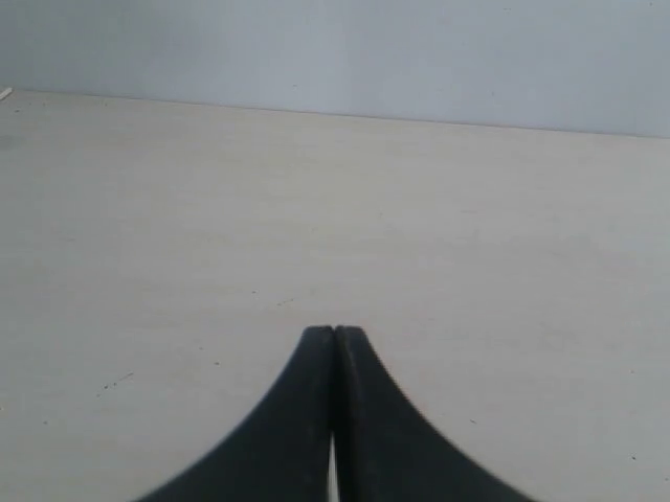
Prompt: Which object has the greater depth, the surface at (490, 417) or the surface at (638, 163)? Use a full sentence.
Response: For the surface at (490, 417) versus the surface at (638, 163), the deeper object is the surface at (638, 163).

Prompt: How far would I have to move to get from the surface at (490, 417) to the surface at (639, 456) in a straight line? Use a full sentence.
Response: The distance separating the surface at (490, 417) and the surface at (639, 456) is roughly 84 mm.

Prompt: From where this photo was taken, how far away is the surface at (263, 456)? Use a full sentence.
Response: The surface at (263, 456) has a depth from the camera of 67 mm.

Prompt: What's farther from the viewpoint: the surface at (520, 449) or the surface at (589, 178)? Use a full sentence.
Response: Of the surface at (520, 449) and the surface at (589, 178), the more remote from the camera is the surface at (589, 178).

